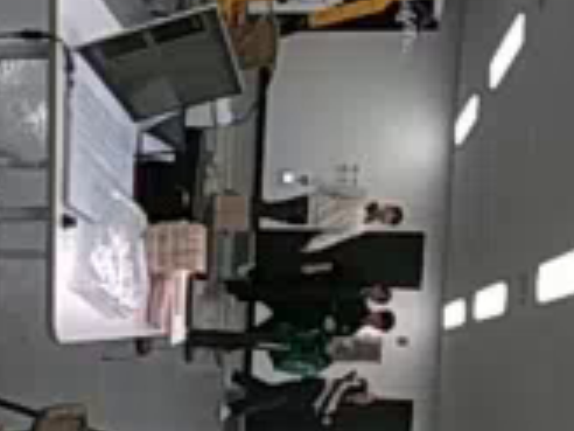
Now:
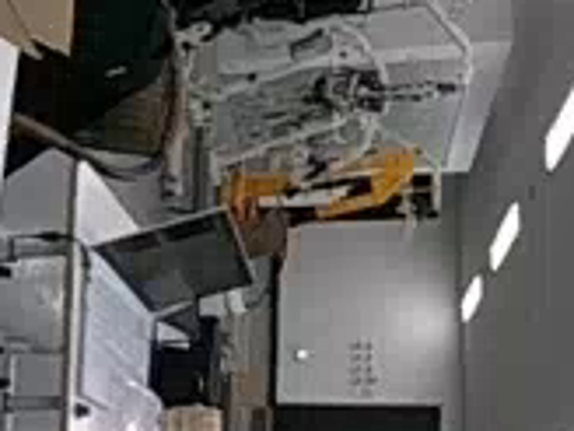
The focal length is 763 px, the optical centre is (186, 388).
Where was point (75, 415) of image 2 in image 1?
[61, 226]
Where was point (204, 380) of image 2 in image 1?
[189, 195]
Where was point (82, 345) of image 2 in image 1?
[67, 152]
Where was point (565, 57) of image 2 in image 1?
out of view
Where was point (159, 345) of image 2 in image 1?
[143, 157]
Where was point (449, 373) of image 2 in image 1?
[436, 198]
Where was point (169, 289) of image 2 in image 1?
[154, 97]
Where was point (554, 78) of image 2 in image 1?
out of view
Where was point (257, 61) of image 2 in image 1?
out of view
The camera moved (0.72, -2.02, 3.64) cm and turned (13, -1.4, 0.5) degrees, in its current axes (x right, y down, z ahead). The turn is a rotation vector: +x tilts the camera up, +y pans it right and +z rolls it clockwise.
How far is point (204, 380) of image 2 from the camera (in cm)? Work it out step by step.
Same point in image 1: (189, 195)
Lens distortion: small
Corrected for the turn = (189, 195) rotated by (-13, 1.4, -0.5) degrees = (206, 372)
Parallax in y = 372 - 380 = -8 px, too small to triangulate
Depth by eye ≈ 167.7 cm
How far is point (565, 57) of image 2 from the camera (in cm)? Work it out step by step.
Same point in image 1: out of view, so can't triangulate
Depth by eye ≈ 569.9 cm
